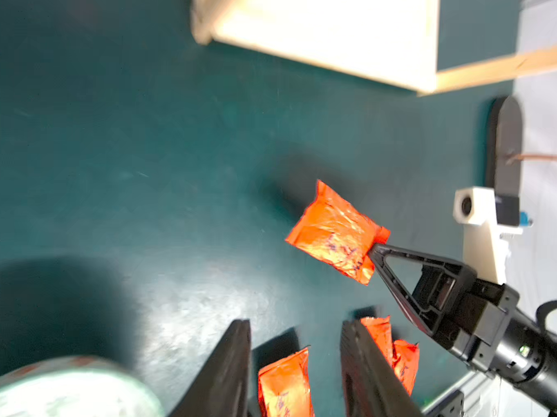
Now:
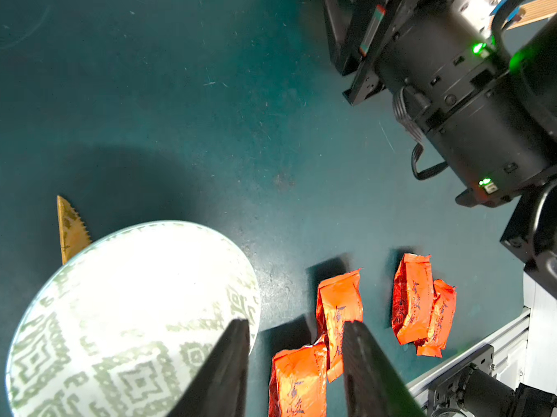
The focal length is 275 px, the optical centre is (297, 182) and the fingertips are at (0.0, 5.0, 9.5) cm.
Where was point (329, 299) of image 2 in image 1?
[270, 386]
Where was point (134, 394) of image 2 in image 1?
out of view
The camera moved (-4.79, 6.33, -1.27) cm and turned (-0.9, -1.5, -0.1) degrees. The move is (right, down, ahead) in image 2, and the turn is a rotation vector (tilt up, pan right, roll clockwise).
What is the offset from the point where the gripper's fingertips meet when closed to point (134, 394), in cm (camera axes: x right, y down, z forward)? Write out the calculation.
Match in image 1: out of view, so can't triangulate
Estimated depth ≈ 16.3 cm
Right of the camera ≈ -9.7 cm
Down from the camera ≈ 11.9 cm
Offset = (right, down, depth) - fingertips = (-9.7, 11.9, 16.3) - (0.0, 5.0, 9.5) = (-9.7, 6.9, 6.8) cm
Between the fingers? no
